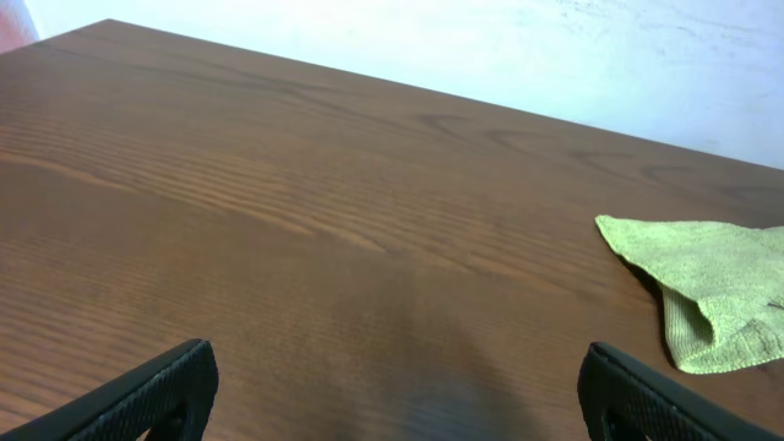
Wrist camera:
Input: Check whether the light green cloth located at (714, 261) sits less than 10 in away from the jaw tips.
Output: nope
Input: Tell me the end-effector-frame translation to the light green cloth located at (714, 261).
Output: right by 12.4 in, down by 5.2 in, forward by 10.2 in
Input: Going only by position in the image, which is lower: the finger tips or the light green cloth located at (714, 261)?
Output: the finger tips
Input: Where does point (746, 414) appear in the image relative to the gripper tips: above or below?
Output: below
